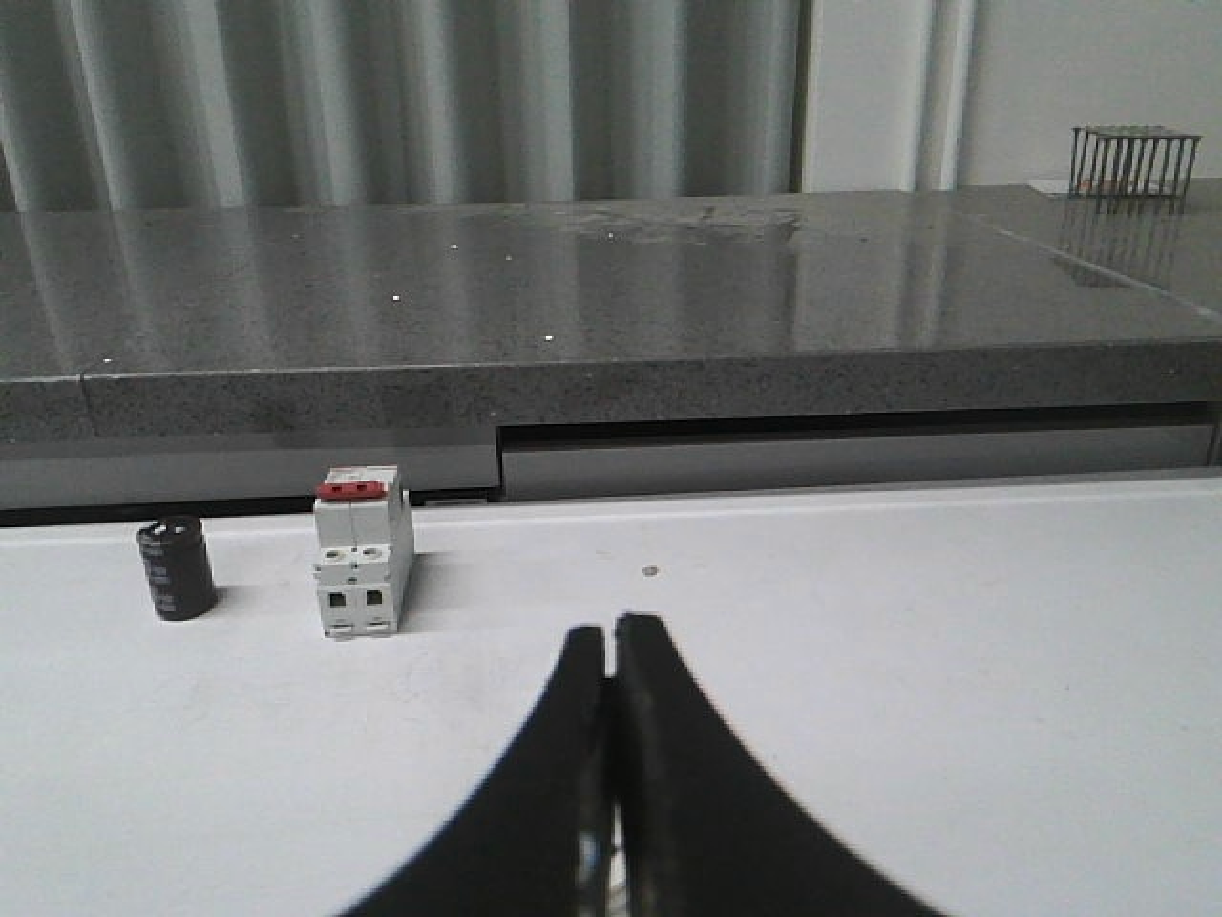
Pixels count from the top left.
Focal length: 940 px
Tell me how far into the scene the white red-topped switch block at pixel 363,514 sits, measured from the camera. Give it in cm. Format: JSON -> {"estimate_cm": 45.2}
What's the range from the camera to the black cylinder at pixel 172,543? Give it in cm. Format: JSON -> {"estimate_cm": 46.3}
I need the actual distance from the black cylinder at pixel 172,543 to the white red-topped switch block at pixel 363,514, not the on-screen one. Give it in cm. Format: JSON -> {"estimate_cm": 9.8}
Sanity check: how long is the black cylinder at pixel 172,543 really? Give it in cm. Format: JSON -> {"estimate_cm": 5.2}
